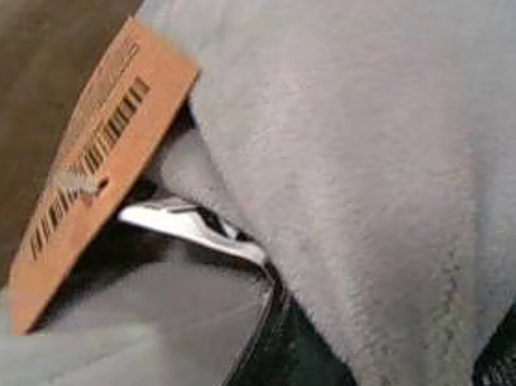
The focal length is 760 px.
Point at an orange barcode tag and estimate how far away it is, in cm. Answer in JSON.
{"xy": [98, 167], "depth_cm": 11.9}
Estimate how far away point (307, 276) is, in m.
0.070
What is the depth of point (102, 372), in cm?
9.8
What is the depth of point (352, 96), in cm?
7.8
